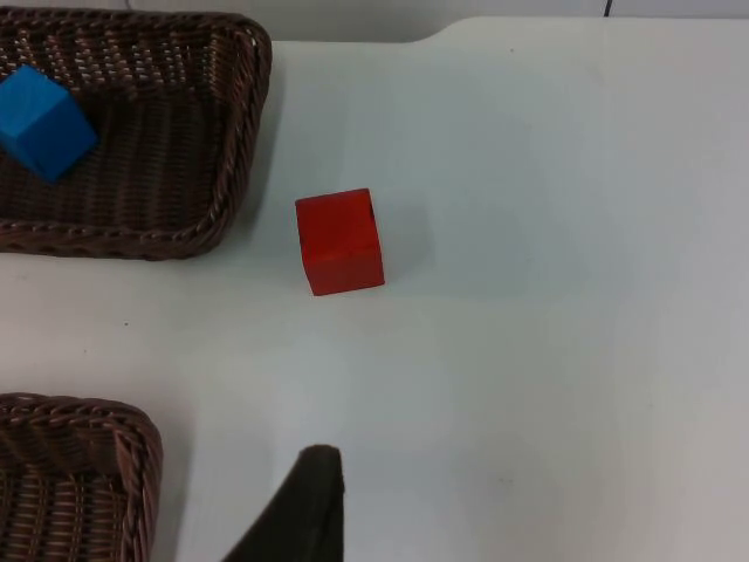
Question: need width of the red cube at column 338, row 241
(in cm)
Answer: 4.9 cm

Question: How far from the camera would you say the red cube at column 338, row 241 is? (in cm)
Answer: 44.6 cm

